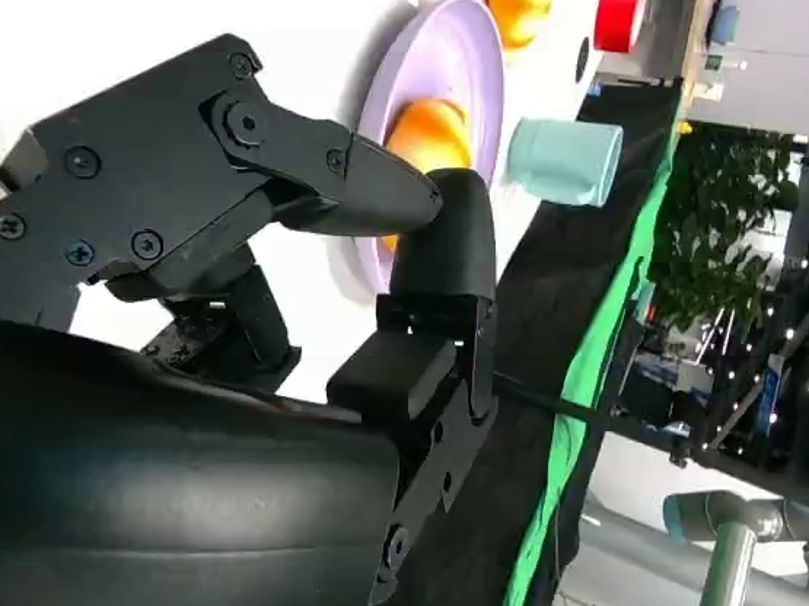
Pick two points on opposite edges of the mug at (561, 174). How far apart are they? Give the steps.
Actual span ≈ 8.2 cm
Endpoints: (559, 204), (567, 122)
Span in pixels = sqrt((567 - 559)^2 + (204 - 122)^2) = 82 px
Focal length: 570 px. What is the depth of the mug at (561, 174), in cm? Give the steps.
Depth = focal length * actual span / span in pixels = 570 * 8.2 / 82 = 57.0 cm
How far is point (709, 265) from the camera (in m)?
3.938
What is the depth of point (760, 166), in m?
3.667
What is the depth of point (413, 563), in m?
0.865
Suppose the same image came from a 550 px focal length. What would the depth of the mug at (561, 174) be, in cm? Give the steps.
Depth = focal length * actual span / span in pixels = 550 * 8.2 / 82 = 55.0 cm
